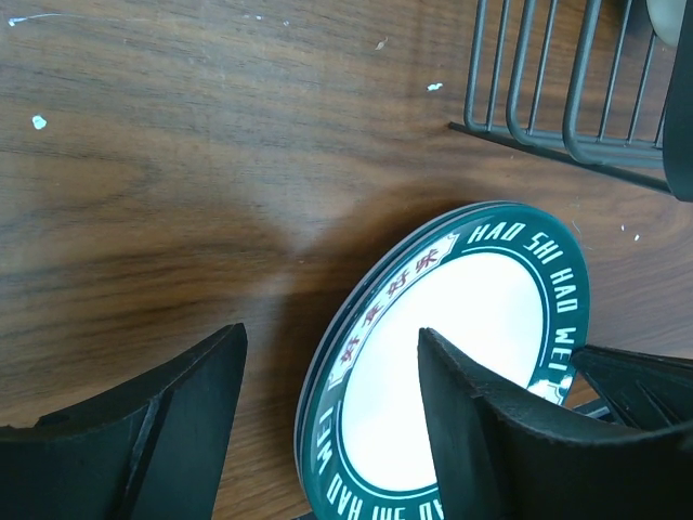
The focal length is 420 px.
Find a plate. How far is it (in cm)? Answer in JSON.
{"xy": [492, 275], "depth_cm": 23.6}
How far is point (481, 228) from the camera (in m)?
0.20
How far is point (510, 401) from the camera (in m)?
0.08
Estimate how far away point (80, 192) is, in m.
0.13
